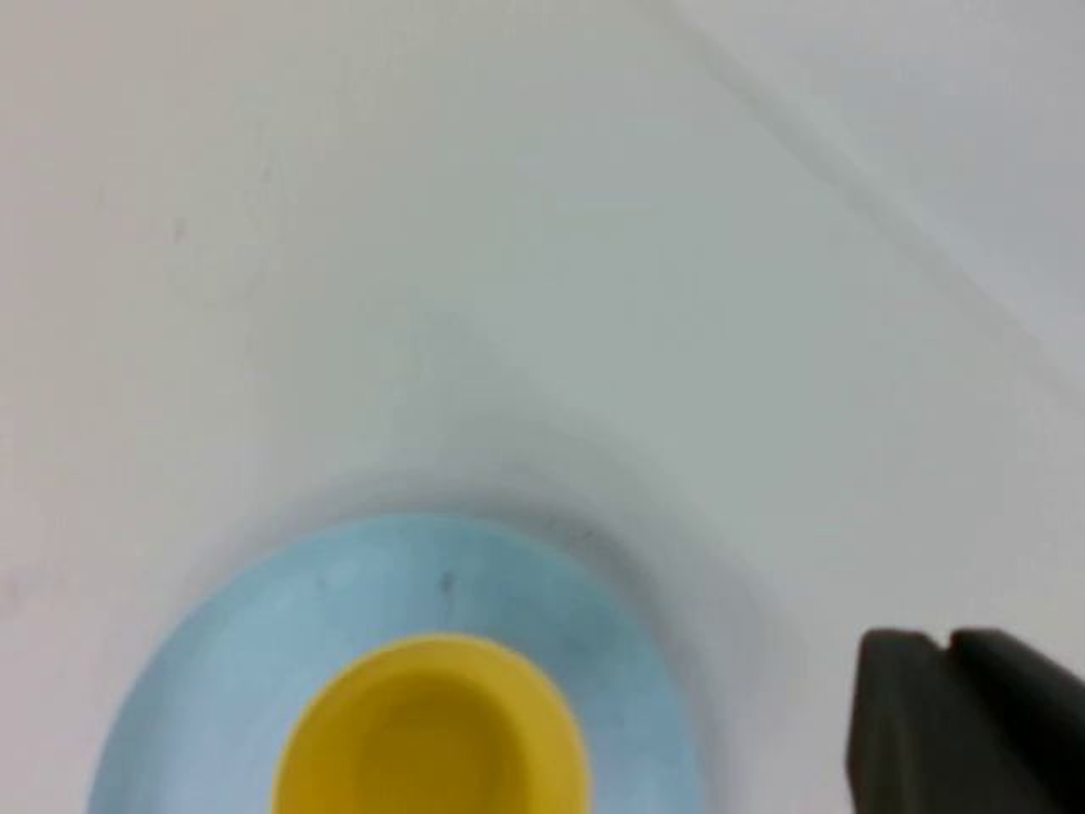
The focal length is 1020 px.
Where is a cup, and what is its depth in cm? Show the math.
Location: (431, 730)
Endpoints: (295, 724), (575, 724)
Apparent size = 575 - 295 = 280 px
True size ≈ 8.7 cm
Depth = focal length * true size / apparent size = 1020 * 8.7 / 280 = 31.7 cm
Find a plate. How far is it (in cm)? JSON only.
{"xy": [222, 677], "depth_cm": 32.5}
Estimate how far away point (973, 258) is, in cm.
37.0
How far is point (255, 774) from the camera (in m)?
0.327
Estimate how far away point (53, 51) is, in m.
0.356
